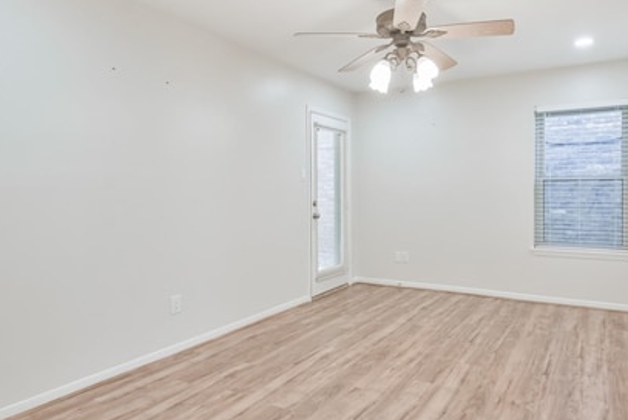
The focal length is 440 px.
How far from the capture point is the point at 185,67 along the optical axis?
3.54 m

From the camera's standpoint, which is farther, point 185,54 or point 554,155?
point 554,155

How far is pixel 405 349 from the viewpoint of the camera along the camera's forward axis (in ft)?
11.1

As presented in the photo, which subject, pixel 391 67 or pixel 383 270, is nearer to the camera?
pixel 391 67

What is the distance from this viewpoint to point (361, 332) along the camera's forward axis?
12.5 ft

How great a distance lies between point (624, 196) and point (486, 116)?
5.36 feet

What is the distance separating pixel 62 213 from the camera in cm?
286

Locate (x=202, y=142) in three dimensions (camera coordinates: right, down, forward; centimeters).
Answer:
(-87, -55, 369)

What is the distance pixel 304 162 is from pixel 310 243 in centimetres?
89

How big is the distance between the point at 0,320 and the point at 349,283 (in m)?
3.71

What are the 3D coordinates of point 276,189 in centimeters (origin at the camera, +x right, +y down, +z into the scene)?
(-34, -22, 447)

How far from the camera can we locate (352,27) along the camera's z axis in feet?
11.1

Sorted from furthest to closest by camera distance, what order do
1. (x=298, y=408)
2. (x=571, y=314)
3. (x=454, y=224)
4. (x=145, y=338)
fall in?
1. (x=454, y=224)
2. (x=571, y=314)
3. (x=145, y=338)
4. (x=298, y=408)

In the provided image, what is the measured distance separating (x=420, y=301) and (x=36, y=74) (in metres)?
3.84

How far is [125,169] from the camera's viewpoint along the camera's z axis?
3176 mm

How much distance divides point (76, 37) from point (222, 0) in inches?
36.3

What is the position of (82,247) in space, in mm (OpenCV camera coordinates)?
(-1402, 223, 2968)

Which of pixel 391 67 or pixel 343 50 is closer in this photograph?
pixel 391 67

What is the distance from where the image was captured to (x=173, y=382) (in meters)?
3.04

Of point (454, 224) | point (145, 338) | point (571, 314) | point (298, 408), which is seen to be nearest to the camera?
point (298, 408)

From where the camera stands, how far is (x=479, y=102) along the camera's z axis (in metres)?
4.80

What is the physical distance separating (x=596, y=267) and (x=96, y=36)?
4.74 m

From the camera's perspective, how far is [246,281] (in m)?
4.15
